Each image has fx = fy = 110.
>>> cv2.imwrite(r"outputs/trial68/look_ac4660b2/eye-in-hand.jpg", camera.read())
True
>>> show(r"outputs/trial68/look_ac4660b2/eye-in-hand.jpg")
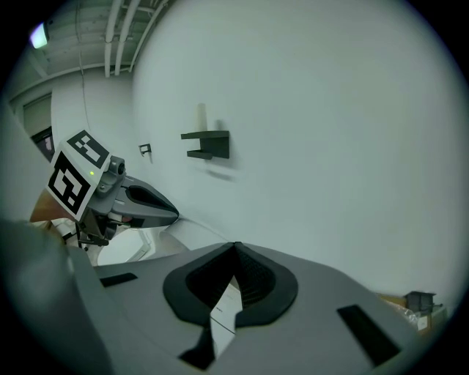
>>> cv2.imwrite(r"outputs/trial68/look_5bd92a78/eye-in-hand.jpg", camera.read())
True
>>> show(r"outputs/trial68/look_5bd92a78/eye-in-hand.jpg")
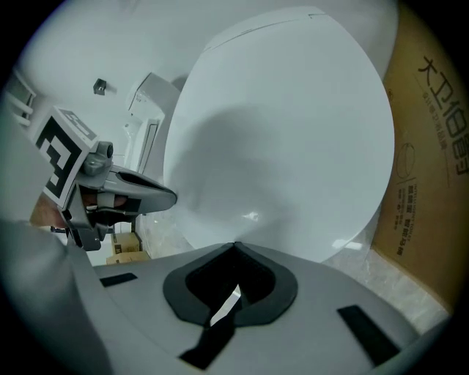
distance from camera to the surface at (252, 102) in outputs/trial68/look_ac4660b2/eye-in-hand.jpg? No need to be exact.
0.26 m
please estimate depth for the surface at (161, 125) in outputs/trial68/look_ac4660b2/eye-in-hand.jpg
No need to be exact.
0.65 m
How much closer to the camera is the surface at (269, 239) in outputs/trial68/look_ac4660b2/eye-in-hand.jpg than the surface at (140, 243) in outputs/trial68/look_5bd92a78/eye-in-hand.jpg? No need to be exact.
1.10 m
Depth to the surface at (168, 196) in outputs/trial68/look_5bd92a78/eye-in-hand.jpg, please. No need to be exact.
0.14 m
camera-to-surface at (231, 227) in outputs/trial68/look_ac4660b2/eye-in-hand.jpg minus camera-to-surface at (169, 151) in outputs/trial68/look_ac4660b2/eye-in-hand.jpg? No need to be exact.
-0.15 m
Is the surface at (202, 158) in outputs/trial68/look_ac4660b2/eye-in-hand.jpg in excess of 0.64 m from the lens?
No
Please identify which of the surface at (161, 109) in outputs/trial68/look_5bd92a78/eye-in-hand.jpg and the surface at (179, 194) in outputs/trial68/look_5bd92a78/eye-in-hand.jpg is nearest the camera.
The surface at (179, 194) in outputs/trial68/look_5bd92a78/eye-in-hand.jpg
